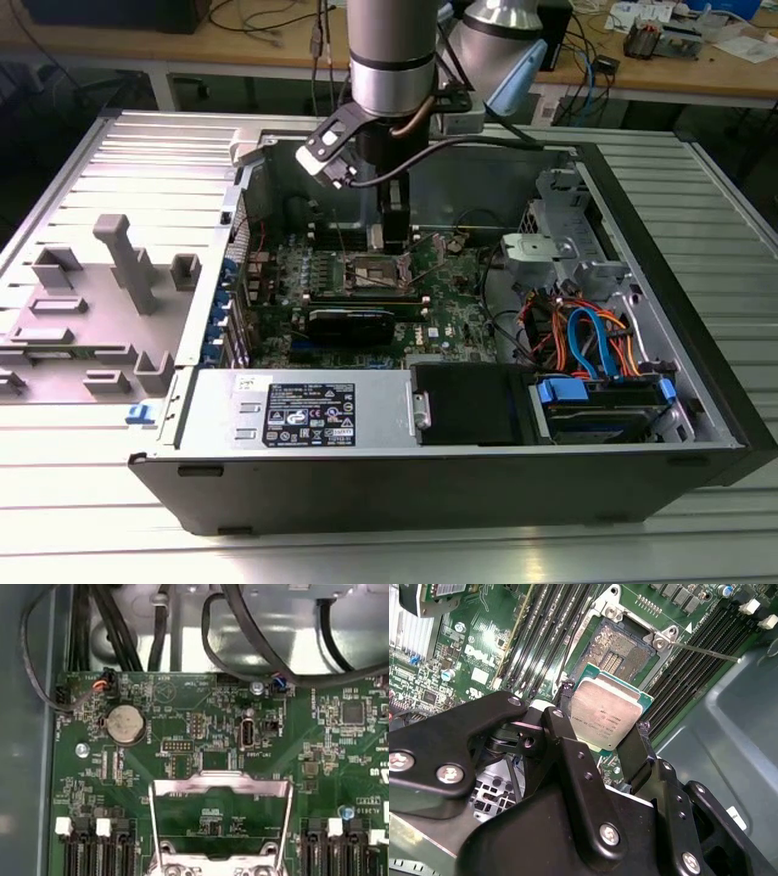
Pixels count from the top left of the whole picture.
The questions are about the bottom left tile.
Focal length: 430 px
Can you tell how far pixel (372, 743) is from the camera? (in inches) Around 9.0 inches.
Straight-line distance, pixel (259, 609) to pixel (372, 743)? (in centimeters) Roughly 10.1 centimeters in a straight line.
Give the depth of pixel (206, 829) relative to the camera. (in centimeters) That's 22.6 centimeters.
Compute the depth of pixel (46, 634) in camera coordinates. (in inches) Around 9.2 inches.
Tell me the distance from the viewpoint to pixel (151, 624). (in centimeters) Approximately 26.4 centimeters.
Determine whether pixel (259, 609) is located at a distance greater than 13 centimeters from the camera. Yes
